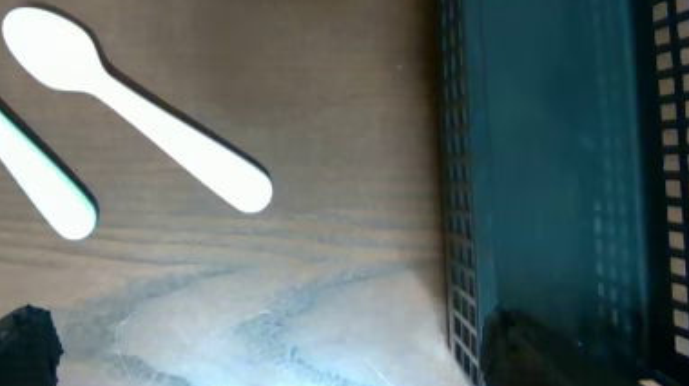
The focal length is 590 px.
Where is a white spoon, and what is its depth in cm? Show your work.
Location: (51, 46)
Edge pixels: (10, 14), (258, 211)
Apparent span = √((258 − 10)² + (211 − 14)²) = 317 px
True span ≈ 16.4 cm
Depth = focal length × true span / apparent span = 590 × 16.4 / 317 = 30.5 cm
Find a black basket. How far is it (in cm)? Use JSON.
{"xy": [635, 218], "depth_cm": 29.6}
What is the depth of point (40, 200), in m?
0.298
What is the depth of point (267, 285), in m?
0.298
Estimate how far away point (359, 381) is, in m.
0.295
